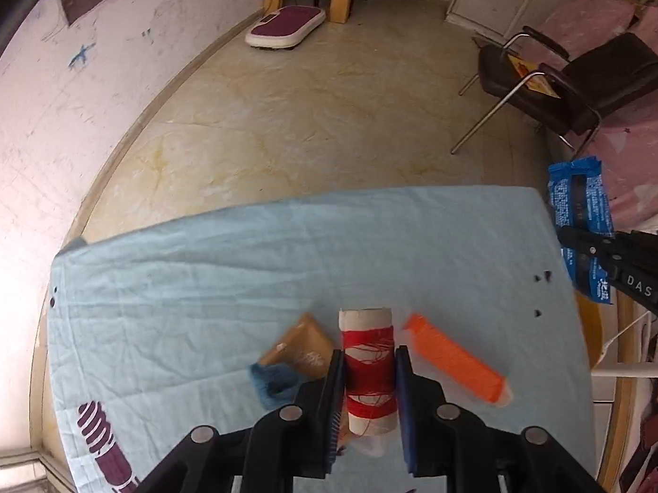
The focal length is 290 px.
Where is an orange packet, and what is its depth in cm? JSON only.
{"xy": [457, 366], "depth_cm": 19.9}
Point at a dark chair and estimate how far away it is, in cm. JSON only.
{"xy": [566, 81], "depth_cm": 68.7}
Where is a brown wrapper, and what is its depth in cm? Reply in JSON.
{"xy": [301, 342], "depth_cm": 19.2}
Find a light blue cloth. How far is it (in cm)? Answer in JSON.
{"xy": [225, 275], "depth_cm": 20.4}
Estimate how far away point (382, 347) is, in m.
0.11
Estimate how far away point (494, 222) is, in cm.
26.6
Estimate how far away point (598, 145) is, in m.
0.92
